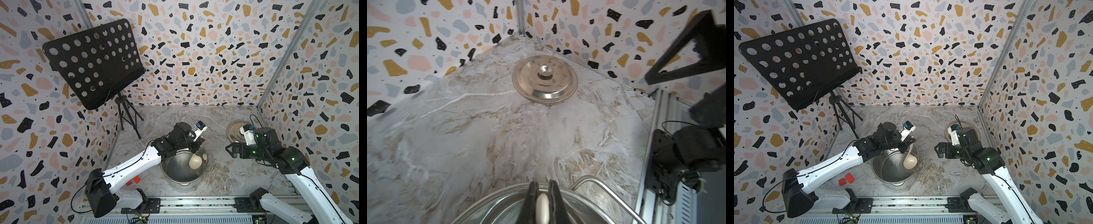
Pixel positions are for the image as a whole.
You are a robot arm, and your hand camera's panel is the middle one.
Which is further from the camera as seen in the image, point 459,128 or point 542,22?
point 542,22

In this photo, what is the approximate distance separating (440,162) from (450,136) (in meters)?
0.067

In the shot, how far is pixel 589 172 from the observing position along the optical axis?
341 mm

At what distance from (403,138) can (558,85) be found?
48.8 cm

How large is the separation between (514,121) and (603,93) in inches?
13.86

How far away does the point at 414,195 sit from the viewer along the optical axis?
28.3 cm

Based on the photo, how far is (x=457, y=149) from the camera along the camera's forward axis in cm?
34.1

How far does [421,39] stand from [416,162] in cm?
34.4

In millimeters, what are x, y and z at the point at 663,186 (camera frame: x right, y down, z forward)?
(313, 172, 329)

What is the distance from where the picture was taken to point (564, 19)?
56.2cm

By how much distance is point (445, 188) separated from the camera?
0.968 ft

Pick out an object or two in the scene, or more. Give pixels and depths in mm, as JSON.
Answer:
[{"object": "flat steel lid", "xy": [544, 81], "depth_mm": 476}, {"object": "cream spoon", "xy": [542, 203], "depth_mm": 77}]

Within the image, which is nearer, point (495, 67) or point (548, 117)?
point (548, 117)

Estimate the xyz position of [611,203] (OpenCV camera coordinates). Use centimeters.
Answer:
(16.5, 20.2, 31.1)

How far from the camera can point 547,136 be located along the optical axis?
38.1 centimetres

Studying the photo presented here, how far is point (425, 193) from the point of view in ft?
0.942

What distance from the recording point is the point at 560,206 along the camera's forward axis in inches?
2.71

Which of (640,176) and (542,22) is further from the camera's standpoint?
(542,22)
